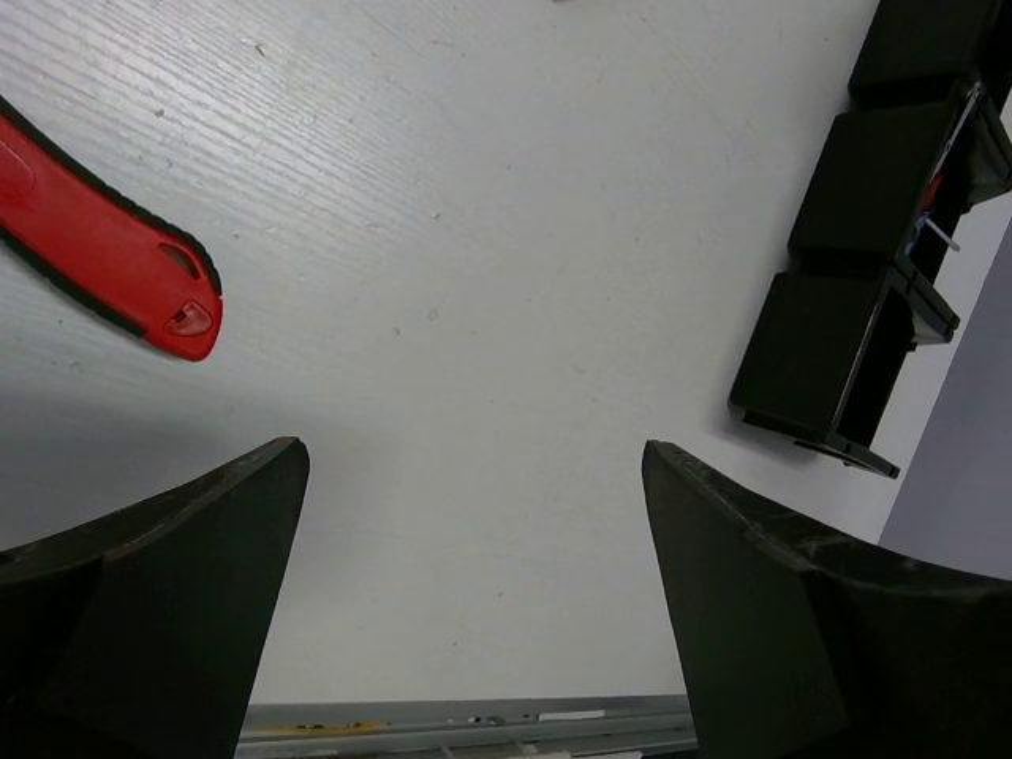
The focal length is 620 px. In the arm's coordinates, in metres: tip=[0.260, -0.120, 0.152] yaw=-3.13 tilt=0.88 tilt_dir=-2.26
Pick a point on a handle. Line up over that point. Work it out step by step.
Handle: at (128, 264)
Going straight down, the gripper lands at: (277, 357)
Offset right in the picture: about -0.052 m
Offset up in the picture: about 0.042 m
Picture right, in the arm's axes = (cos(yaw), sin(yaw)) = (cos(-3.13), sin(-3.13)) = (-1.000, -0.012)
Picture up, in the arm's axes = (-sin(yaw), cos(yaw)) = (0.012, -1.000)
Move = offset right * picture right + offset up * picture up = -0.052 * (-1.000, -0.012) + 0.042 * (0.012, -1.000) = (0.053, -0.041) m
New position = tip + move = (0.260, -0.120) + (0.053, -0.041) = (0.313, -0.161) m
Length of the move = sqrt(0.053^2 + (-0.041)^2) = 0.067 m
Lined up before the move (within 0.02 m)? 0.067 >= 0.02, so no
